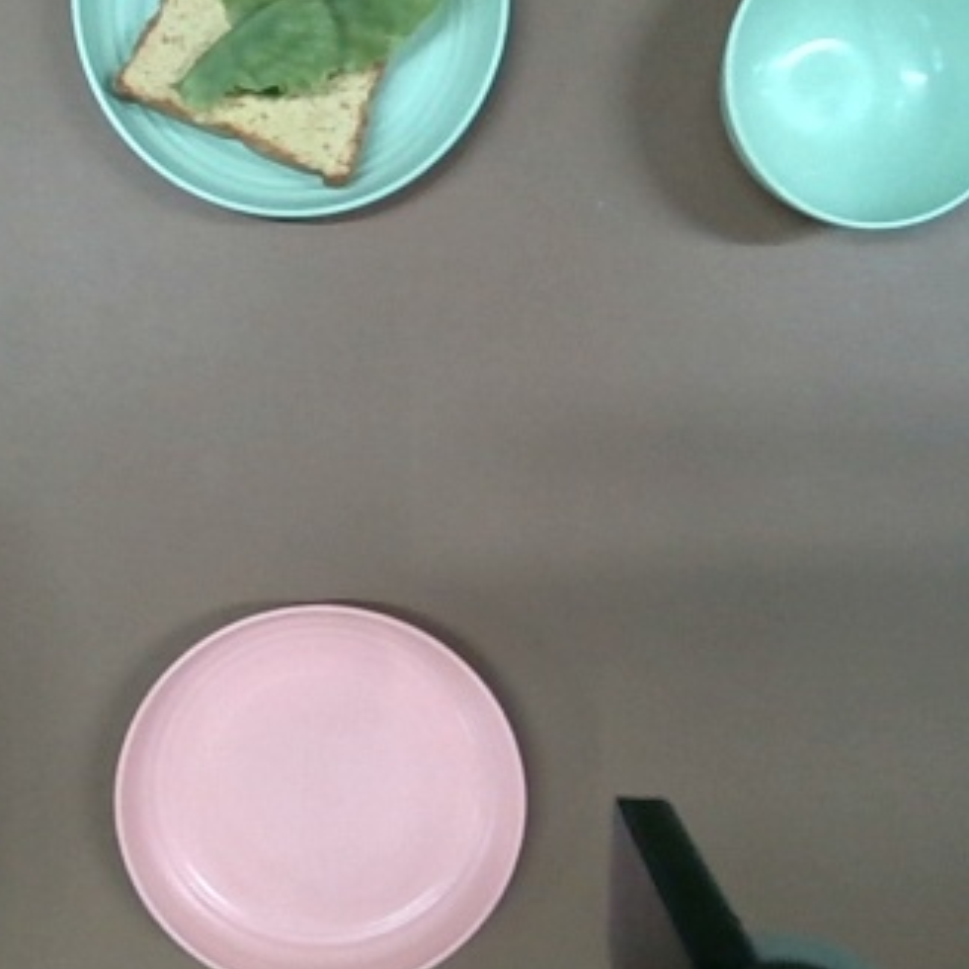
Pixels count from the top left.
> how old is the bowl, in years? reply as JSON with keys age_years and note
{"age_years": null, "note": "can't tell the bowl's age from a photo"}
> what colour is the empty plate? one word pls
Pink
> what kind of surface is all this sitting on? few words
Plain grey-brown flat surface
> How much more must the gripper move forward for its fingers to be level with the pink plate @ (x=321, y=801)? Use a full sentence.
Along the tool axis, the pink plate @ (x=321, y=801) sits beyond the tool tip by 39.5 centimeters.
